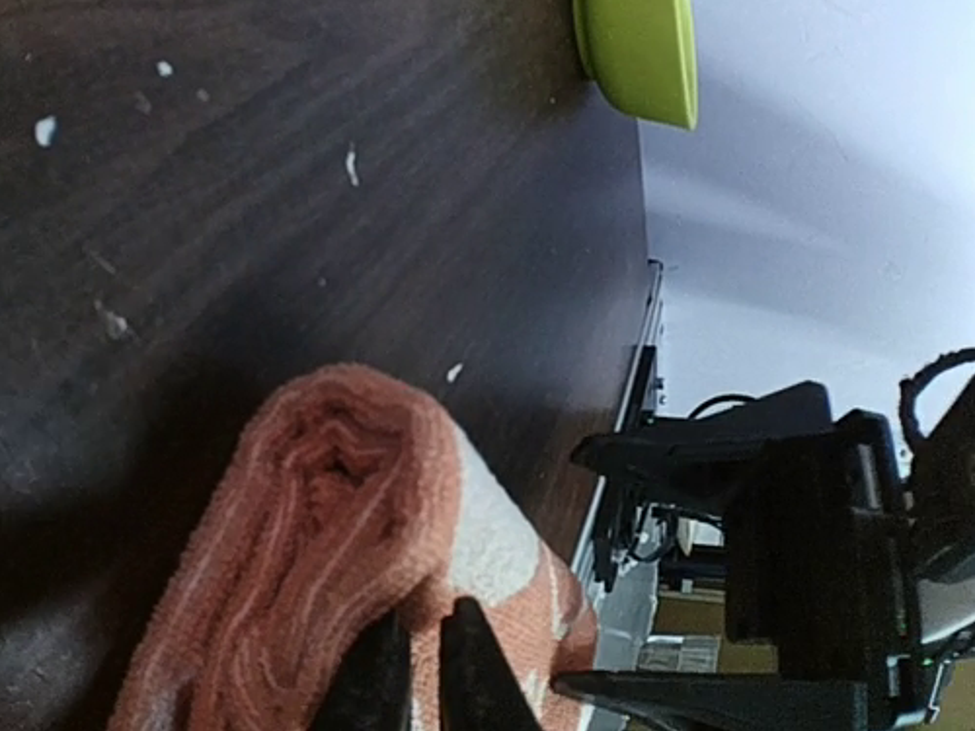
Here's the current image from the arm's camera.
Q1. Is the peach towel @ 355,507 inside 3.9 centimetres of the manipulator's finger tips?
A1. yep

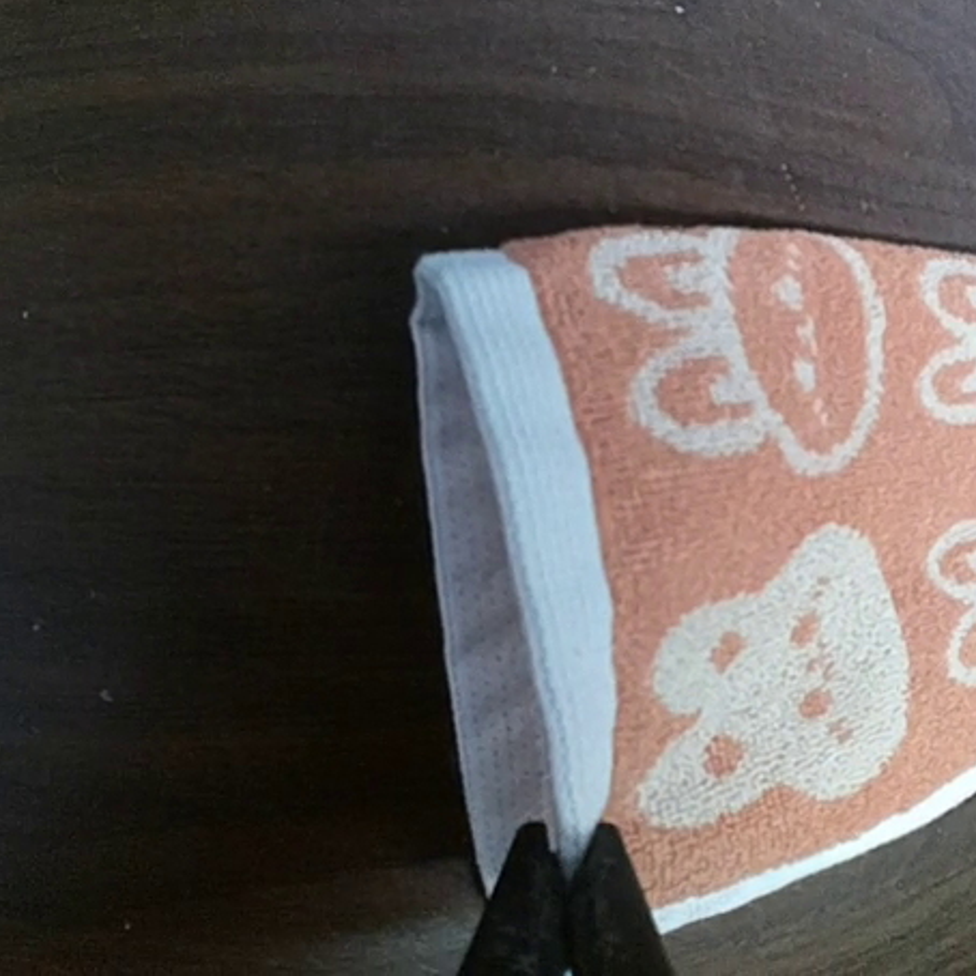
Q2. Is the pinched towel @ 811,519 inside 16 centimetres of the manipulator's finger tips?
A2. yep

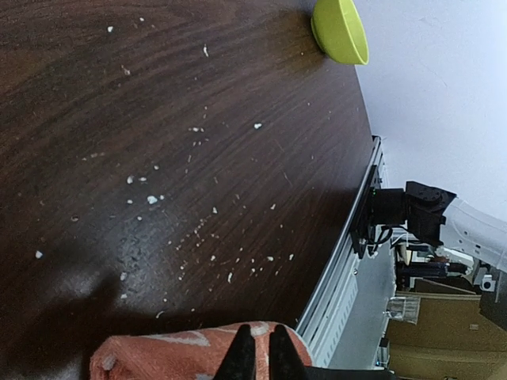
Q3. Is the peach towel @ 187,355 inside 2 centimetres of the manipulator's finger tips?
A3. nope

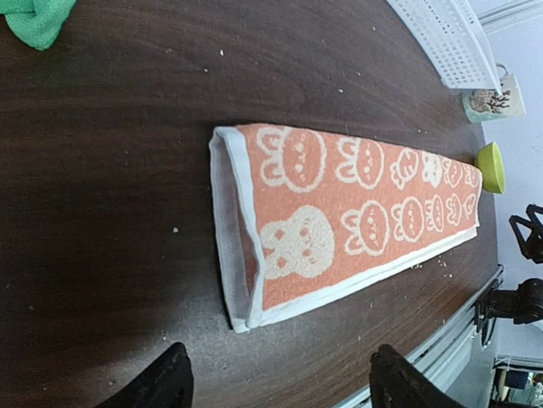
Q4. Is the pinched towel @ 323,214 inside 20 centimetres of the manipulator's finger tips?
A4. yep

